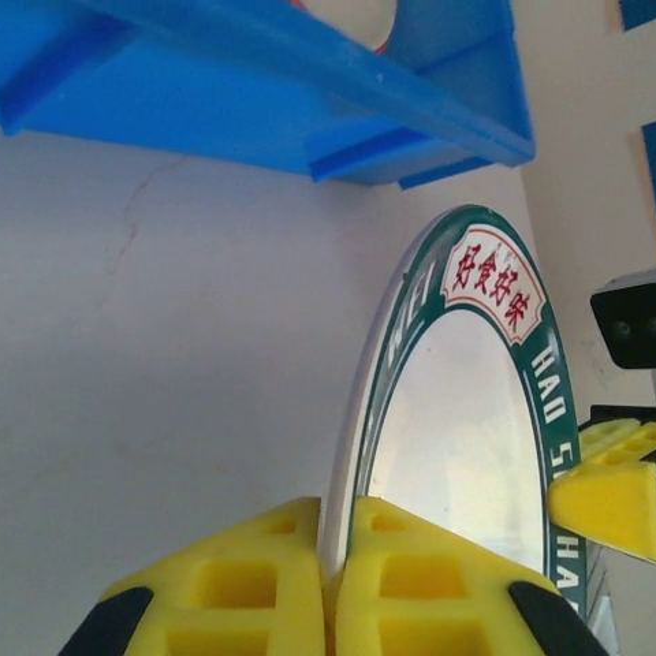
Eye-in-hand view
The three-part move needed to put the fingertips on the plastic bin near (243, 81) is 1.0 inches left, 2.7 inches up and 4.1 inches forward.
